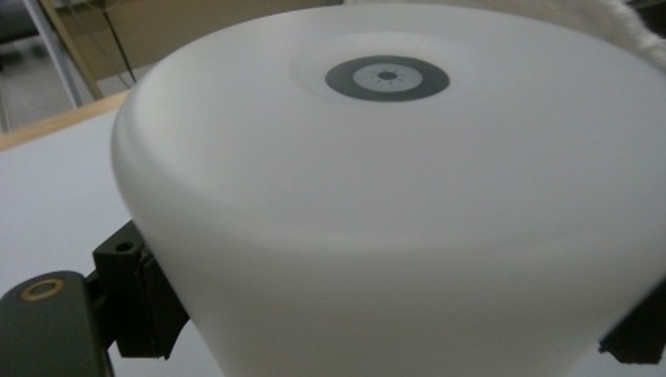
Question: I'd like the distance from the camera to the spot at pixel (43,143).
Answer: 29.4 centimeters

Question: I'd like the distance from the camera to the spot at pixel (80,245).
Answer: 20.0 centimeters

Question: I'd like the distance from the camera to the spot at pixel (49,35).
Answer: 120.7 centimeters

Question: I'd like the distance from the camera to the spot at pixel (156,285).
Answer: 7.8 centimeters

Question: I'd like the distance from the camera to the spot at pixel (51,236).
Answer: 20.8 centimeters

